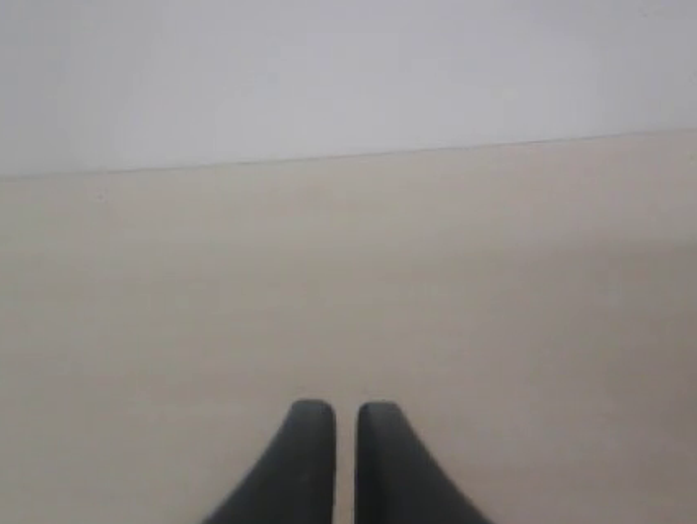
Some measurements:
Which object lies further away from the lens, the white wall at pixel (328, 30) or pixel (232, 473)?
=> I think the white wall at pixel (328, 30).
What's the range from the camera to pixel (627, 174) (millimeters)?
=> Estimated at 601 millimeters.
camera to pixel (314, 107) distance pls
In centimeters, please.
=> The depth is 65.7 centimeters.
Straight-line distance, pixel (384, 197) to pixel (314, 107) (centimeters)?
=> The distance is about 10.4 centimeters.
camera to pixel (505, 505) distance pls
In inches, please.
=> The camera is 13.7 inches from pixel (505, 505).
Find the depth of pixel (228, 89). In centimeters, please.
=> Roughly 65.3 centimeters.
